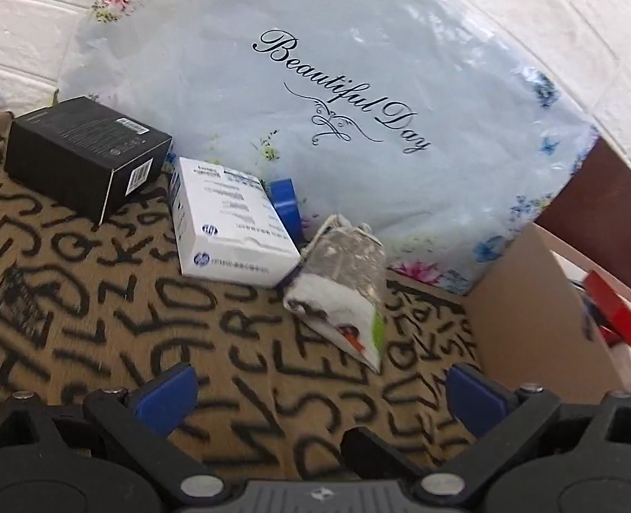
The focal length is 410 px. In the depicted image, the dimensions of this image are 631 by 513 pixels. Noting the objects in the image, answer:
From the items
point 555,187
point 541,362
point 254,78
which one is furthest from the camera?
point 555,187

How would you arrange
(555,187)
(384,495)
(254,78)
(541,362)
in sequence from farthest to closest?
1. (555,187)
2. (254,78)
3. (541,362)
4. (384,495)

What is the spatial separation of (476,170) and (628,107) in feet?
0.78

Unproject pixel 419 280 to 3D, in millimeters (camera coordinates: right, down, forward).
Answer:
(114, 26, 441)

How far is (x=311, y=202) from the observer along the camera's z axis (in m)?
0.38

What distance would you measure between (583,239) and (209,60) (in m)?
0.44

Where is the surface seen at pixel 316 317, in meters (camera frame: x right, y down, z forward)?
(0.000, 0.041, 0.273)

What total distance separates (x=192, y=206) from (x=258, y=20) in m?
0.15

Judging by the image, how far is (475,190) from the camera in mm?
374

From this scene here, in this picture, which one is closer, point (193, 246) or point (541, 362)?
point (193, 246)

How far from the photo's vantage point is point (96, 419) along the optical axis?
72 millimetres

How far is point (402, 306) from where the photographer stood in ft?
1.17

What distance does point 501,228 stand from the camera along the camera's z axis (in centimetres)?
39.5

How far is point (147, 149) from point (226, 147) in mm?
81

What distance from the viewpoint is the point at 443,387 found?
0.991ft

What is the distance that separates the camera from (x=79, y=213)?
25.2 centimetres

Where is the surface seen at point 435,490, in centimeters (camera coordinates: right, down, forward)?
(1.9, 3.8, 5.7)

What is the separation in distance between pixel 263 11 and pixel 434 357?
0.31 meters

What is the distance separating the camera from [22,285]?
187 millimetres

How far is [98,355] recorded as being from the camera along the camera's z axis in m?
0.19

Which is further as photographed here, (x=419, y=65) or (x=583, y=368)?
(x=419, y=65)

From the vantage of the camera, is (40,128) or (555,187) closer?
(40,128)

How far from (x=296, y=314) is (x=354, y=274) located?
5.0 centimetres
